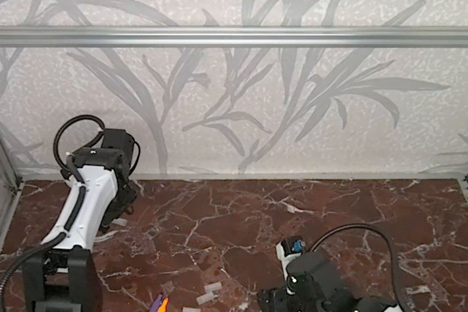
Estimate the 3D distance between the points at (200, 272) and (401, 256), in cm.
45.2
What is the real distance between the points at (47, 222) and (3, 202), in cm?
18.4
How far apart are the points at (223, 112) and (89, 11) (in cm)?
35.8
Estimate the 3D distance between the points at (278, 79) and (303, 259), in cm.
51.4
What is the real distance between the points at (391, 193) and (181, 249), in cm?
54.4
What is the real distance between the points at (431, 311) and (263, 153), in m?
0.53
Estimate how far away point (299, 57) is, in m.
1.03
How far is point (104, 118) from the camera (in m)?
1.15
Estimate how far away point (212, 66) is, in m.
1.04
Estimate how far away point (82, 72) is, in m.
1.05
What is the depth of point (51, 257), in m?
0.68
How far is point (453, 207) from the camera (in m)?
1.18
